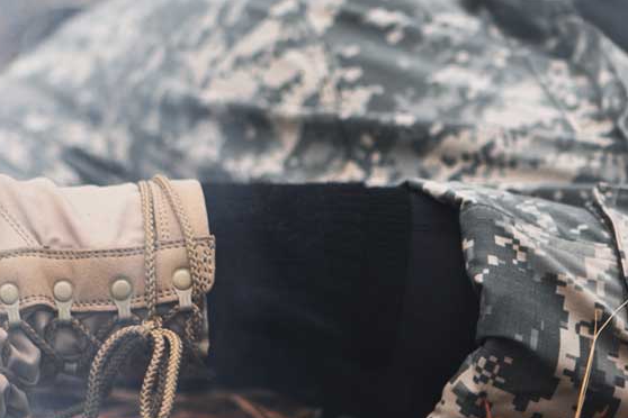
depth of pixel (480, 396)
Looks like 0.596 metres.

Estimate depth: the black sock at (339, 296).
I'd estimate 0.650 metres.

Report the depth value at pixel (29, 296).
It's about 0.628 metres away.

Please report the distance between the lens and pixel (235, 325).
Around 0.668 metres.

Tell me if pixel (115, 209) is beyond 0.33 metres from the camera. (Y/N)
Y

Not the pixel distance, the real one: how far is the black sock at (339, 296) from pixel (115, 209)?
They're about 0.126 metres apart.

What is the direct line distance between pixel (29, 296) and pixel (480, 396)?
Straight line: 0.228 metres.

